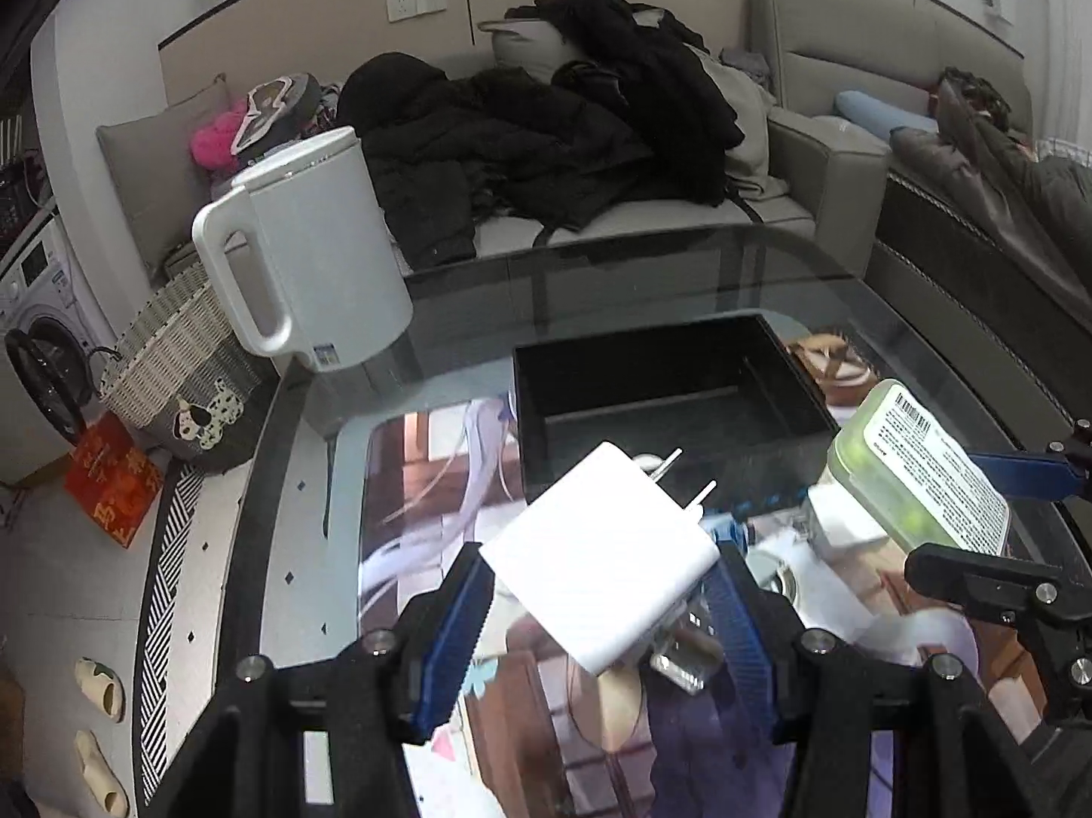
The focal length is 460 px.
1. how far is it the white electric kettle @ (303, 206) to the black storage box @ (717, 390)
The straight-line distance between the white electric kettle @ (303, 206) and the black storage box @ (717, 390) is 38.3 cm.
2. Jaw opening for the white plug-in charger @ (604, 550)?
The white plug-in charger @ (604, 550) measures 4.0 cm across.
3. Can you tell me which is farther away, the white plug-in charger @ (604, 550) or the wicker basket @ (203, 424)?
In terms of distance to the camera, between the white plug-in charger @ (604, 550) and the wicker basket @ (203, 424) the larger belongs to the wicker basket.
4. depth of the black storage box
The black storage box lies at roughly 35.2 cm from the camera.
